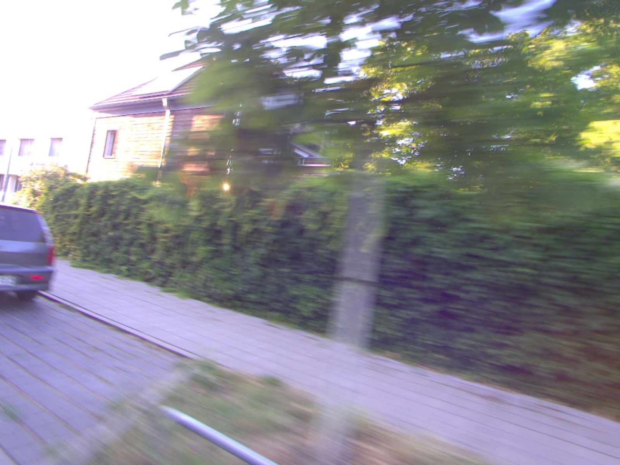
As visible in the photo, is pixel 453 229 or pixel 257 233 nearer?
pixel 453 229

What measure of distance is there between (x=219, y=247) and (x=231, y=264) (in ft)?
1.66

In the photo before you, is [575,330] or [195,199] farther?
[575,330]

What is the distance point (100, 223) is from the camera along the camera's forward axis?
10463mm

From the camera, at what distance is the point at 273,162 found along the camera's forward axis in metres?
2.27

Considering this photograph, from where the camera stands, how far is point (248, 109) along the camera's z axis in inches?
81.5

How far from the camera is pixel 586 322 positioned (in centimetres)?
440

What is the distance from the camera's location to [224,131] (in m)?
2.46

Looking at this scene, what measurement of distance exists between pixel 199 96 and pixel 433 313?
4502 mm

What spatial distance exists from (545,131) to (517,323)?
148 inches

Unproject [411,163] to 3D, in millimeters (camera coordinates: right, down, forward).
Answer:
(848, -554, 3169)

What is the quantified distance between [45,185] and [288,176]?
14283 mm

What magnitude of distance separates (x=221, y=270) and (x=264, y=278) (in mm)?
1193

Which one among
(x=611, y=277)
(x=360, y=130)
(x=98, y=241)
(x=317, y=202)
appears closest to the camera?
(x=360, y=130)

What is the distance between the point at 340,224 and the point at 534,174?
3.76 metres

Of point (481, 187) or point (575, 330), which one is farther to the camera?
point (575, 330)

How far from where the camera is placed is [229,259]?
7719 mm

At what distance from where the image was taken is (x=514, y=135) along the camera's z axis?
7.18 feet

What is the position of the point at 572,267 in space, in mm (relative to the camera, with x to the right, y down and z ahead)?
(3135, 396, 4435)

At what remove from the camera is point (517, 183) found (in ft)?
8.41

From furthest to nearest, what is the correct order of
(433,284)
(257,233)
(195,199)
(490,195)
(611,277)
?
(257,233)
(433,284)
(611,277)
(195,199)
(490,195)

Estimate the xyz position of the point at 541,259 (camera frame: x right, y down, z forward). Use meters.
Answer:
(2.91, 0.32, 4.70)

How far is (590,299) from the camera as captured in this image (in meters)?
4.46
